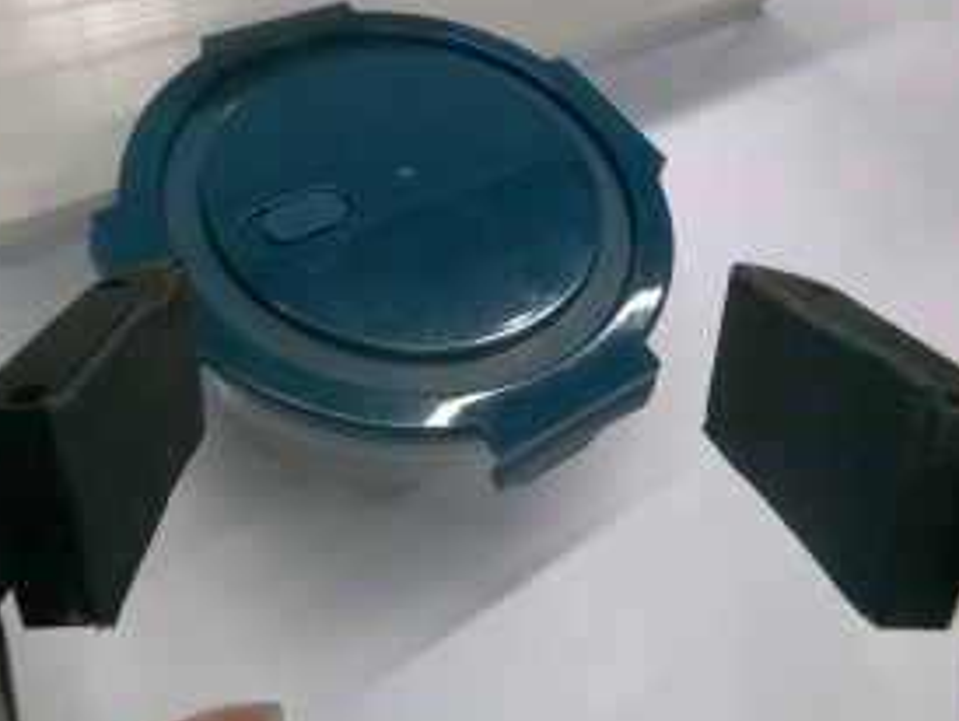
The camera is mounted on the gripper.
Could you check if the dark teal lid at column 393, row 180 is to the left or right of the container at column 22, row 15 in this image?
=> right
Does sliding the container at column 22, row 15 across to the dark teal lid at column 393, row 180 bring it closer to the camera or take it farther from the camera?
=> closer
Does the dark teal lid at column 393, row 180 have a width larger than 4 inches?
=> Yep.
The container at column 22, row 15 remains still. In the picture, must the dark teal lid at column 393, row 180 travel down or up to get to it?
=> up
